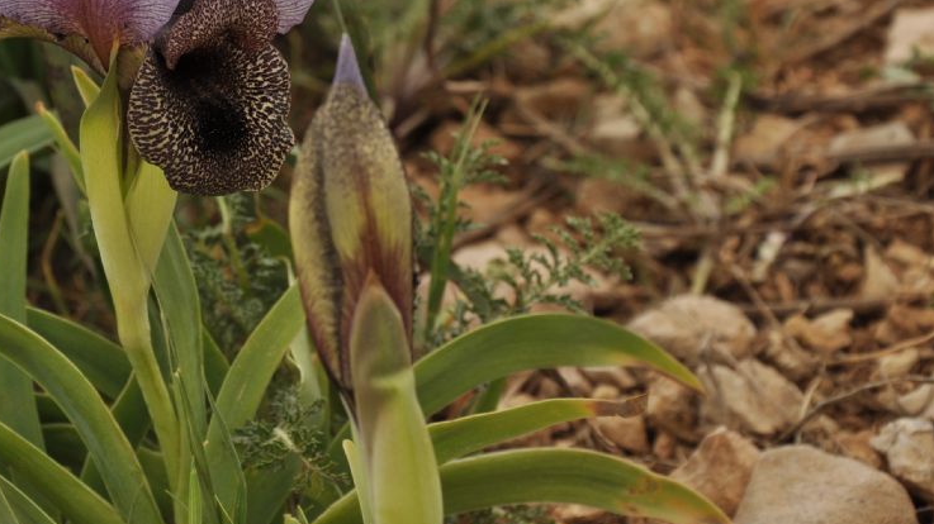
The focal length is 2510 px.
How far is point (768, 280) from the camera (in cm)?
74.0
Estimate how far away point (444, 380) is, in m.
0.55
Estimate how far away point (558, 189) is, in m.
0.80
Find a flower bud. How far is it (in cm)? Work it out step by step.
Location: (350, 217)
Opposite edges: (347, 390), (350, 43)
Span in pixels = sqrt((350 - 347)**2 + (390 - 43)**2) = 347 px
Actual span ~ 6.5 cm
Distance = focal length * actual span / span in pixels = 2510 * 6.5 / 347 = 47.0 cm
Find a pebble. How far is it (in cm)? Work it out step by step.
Location: (697, 327)
Opposite edges: (631, 322), (753, 332)
Span in pixels = sqrt((753 - 631)**2 + (332 - 322)**2) = 122 px
Actual span ~ 3.4 cm
Distance = focal length * actual span / span in pixels = 2510 * 3.4 / 122 = 70.0 cm
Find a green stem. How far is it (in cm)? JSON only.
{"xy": [129, 274], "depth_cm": 50.6}
